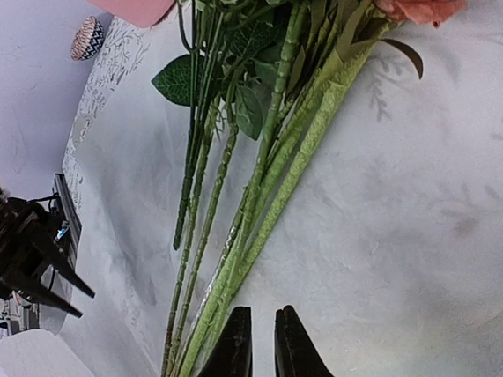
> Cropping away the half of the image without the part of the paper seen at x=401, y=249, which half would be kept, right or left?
right
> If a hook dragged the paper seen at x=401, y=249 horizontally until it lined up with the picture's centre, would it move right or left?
left
